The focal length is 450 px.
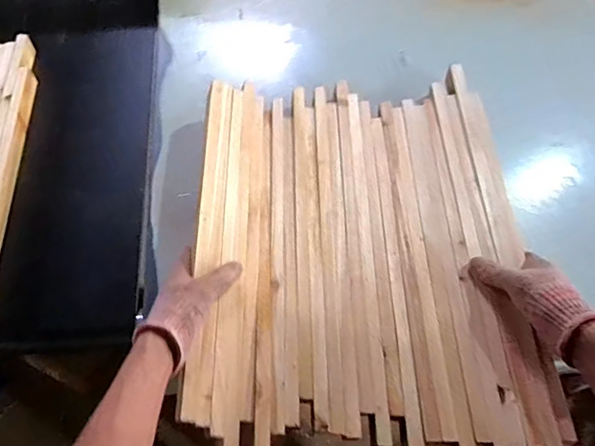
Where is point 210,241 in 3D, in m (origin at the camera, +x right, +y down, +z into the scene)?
(-0.114, 0.024, 0.575)

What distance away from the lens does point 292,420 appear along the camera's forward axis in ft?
1.667

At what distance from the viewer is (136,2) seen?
2.861ft

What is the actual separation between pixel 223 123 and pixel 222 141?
3.0 centimetres

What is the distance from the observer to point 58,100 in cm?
75.9

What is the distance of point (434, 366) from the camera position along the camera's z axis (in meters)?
0.549

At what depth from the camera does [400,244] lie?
0.620 metres

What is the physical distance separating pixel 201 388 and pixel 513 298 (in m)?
0.366

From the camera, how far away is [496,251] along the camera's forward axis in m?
0.615

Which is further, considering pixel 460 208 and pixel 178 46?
pixel 178 46

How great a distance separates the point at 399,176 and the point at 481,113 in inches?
6.50

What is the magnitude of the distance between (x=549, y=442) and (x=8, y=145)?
2.640 feet

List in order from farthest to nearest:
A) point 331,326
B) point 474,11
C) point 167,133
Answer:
point 474,11, point 167,133, point 331,326

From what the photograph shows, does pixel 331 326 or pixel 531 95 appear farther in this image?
pixel 531 95

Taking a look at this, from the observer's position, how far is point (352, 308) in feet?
1.899

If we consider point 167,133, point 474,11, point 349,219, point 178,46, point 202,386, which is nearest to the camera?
point 202,386

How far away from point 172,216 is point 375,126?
0.335 meters

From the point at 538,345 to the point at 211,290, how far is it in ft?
1.237

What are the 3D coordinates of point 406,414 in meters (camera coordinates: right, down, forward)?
(0.117, 0.212, 0.523)

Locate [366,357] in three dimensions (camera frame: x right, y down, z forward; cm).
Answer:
(7.8, 15.9, 55.4)

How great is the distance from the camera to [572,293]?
1.773 feet

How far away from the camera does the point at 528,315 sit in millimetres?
545

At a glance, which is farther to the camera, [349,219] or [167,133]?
[167,133]
